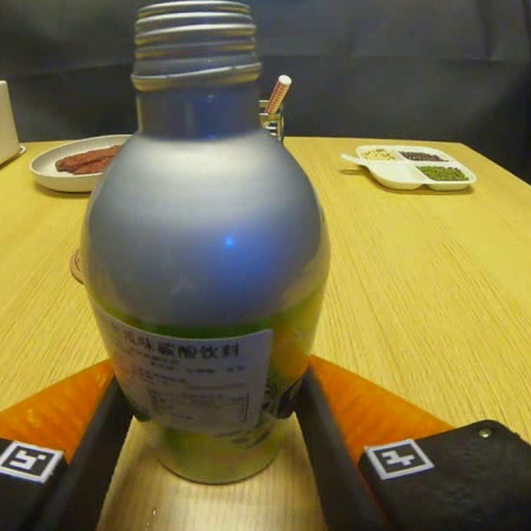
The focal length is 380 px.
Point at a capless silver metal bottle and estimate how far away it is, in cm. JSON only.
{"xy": [205, 233], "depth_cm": 7.5}
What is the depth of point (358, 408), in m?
0.099
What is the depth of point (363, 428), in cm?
8.7
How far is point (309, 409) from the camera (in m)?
0.108
